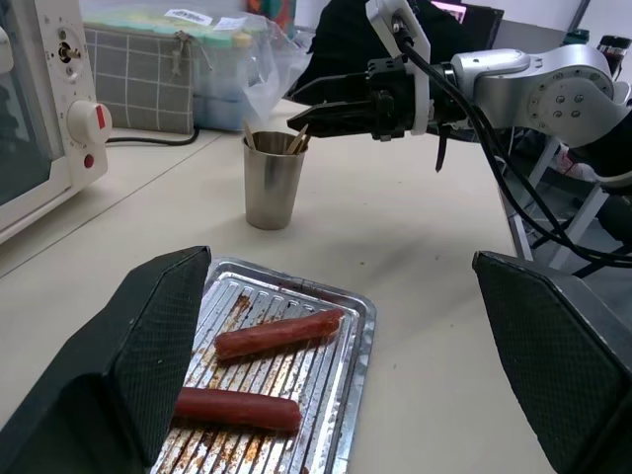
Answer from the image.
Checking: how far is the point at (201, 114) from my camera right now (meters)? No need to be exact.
0.56 metres

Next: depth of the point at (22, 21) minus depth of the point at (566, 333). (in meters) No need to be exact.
0.19 metres

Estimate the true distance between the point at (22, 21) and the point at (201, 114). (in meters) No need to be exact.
0.30 metres

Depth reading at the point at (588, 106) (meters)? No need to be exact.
0.30 metres

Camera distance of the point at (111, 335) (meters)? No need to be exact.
0.06 metres

